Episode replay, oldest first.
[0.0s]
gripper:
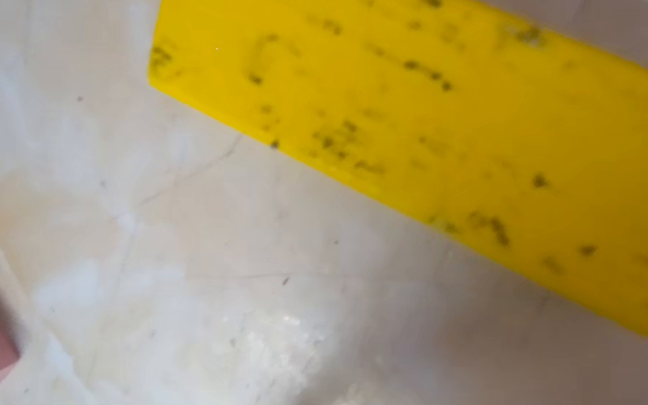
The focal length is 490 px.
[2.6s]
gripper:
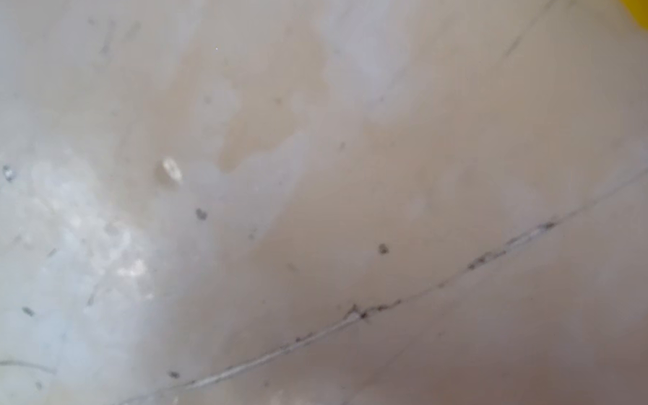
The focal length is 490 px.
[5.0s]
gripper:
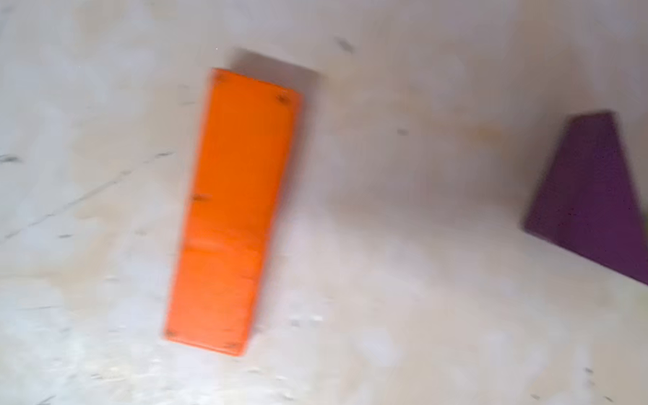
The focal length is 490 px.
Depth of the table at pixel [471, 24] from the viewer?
Around 7.1 inches
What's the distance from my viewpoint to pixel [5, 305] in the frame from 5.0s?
Around 7.3 inches
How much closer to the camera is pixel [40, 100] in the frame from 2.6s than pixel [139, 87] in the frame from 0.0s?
1.2 inches
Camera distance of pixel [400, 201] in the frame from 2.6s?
Around 3.1 inches
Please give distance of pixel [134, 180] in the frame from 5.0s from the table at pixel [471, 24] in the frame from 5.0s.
Around 5.2 inches
